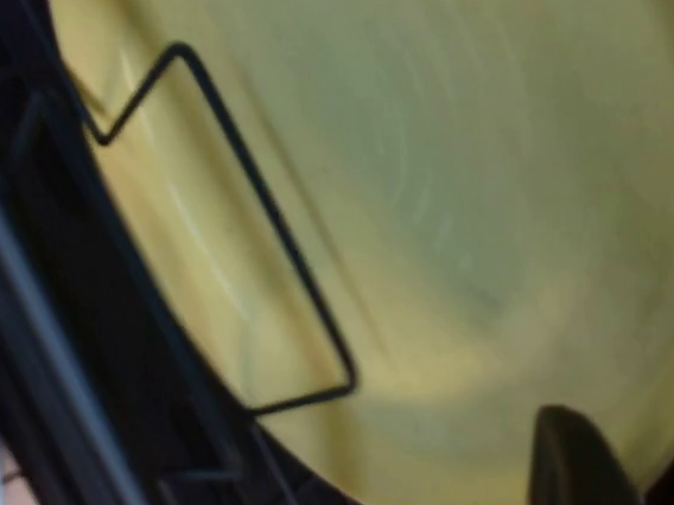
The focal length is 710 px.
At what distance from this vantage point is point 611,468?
0.092 metres

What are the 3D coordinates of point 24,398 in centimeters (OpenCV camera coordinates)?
(-9.6, 4.5, 22.0)

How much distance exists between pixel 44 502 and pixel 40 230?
0.085m

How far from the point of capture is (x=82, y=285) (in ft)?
0.769

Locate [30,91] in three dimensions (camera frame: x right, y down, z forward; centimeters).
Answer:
(-10.1, -5.3, 23.8)

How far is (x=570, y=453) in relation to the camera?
0.096m

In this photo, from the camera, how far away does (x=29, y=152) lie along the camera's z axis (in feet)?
0.768

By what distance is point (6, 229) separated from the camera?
227 mm

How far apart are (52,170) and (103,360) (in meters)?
0.065

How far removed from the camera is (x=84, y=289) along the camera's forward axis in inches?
9.24

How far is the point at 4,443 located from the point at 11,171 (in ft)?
0.281

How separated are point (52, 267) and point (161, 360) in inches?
1.84

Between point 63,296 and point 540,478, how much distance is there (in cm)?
17.4

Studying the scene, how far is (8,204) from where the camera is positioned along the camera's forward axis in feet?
0.751

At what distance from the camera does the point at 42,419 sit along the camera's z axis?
0.727 feet

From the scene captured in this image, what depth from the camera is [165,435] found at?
0.238 meters

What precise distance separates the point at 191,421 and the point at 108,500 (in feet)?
0.115

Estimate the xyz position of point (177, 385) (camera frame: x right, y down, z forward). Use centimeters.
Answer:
(-5.4, 4.5, 24.3)
